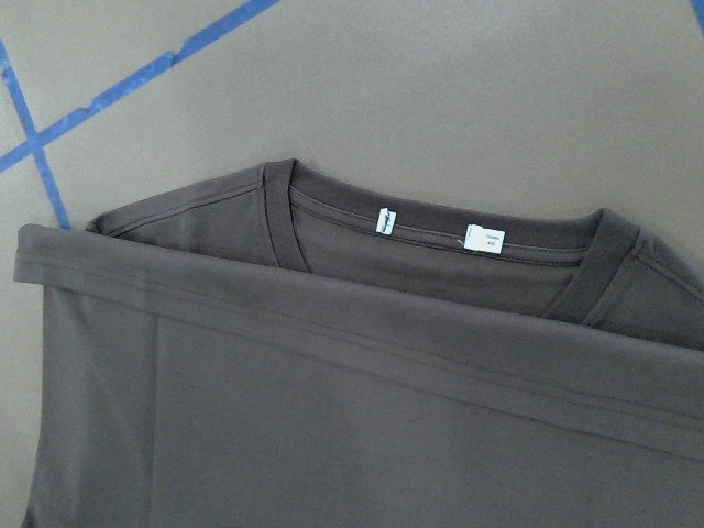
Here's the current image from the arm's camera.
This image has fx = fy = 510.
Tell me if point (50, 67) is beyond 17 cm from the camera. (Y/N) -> Y
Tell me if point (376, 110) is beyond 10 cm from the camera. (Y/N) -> Y
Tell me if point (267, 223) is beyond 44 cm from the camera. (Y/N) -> N
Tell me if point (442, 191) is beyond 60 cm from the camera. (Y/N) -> N
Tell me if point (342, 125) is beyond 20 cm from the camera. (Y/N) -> Y
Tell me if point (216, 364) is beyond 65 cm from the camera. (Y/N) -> N
